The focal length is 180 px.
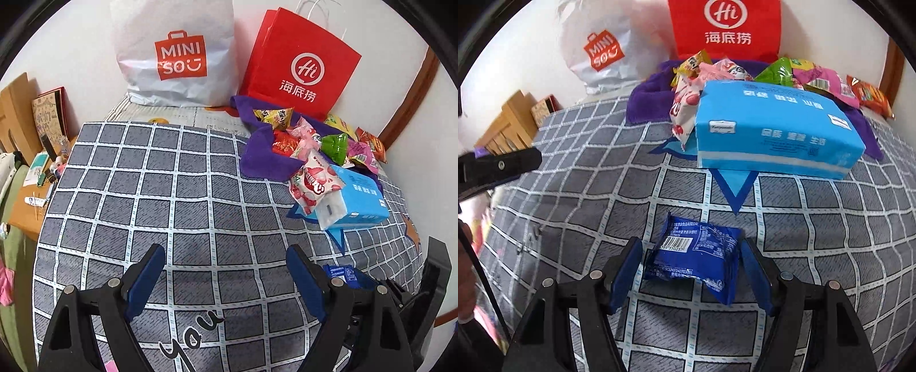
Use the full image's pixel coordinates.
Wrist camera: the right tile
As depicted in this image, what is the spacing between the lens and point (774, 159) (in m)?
0.136

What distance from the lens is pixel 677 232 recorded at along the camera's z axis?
0.396ft

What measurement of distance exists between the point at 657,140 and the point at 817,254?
0.195 meters

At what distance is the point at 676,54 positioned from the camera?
1.096 feet

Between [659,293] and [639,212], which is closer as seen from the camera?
[659,293]

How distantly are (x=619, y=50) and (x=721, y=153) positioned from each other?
34.1 centimetres

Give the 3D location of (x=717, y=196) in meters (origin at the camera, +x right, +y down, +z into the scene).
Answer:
(0.022, 0.002, 0.144)

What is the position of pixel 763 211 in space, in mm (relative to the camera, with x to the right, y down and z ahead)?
(59, 13, 132)

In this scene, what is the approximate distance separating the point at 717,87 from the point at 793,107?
71 mm

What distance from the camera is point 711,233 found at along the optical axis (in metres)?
0.112

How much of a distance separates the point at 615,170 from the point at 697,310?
154mm

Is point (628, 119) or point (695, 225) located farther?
point (628, 119)

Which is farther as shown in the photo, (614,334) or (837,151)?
(837,151)

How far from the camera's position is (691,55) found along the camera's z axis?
0.993 ft

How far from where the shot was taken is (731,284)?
0.096 m

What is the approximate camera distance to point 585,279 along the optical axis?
0.211 ft

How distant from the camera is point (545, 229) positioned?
14.0 centimetres
